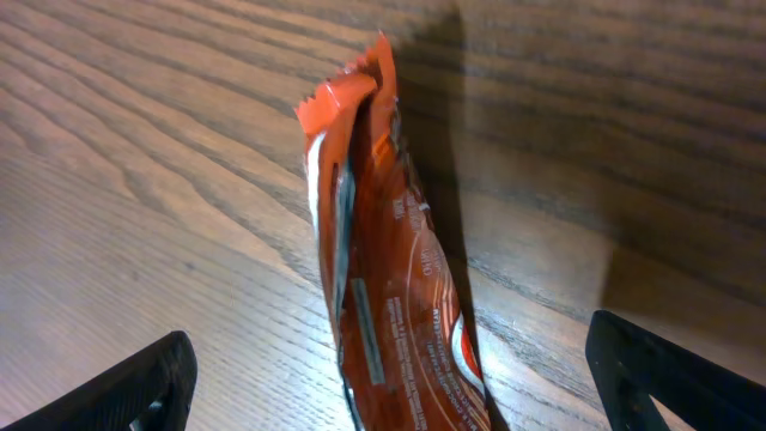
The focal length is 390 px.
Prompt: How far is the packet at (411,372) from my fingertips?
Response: 2.3 cm

